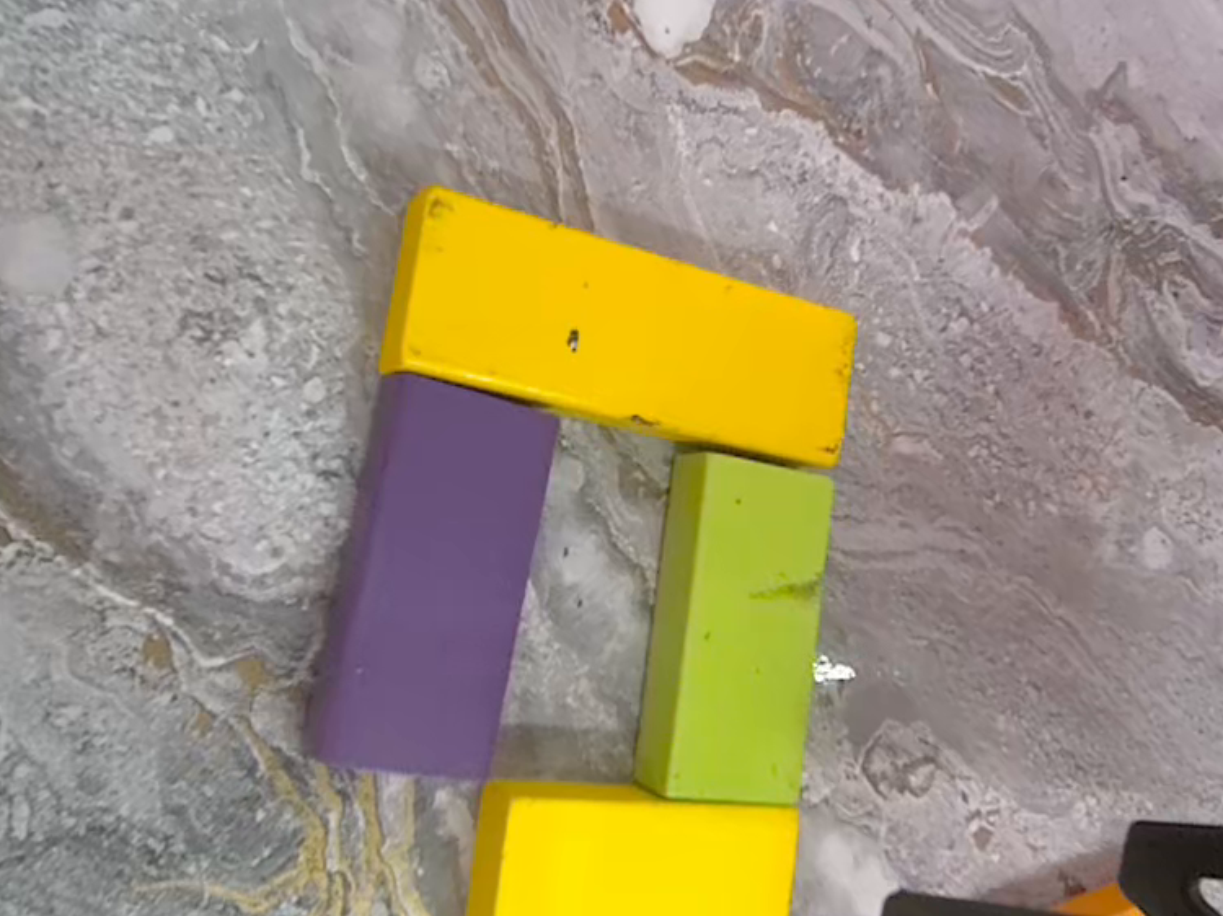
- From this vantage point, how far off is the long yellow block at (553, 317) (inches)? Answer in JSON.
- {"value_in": 7.5}
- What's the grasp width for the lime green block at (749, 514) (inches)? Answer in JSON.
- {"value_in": 1.3}
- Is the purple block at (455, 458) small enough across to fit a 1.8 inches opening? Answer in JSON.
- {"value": true}
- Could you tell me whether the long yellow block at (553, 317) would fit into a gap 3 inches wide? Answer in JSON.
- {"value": true}
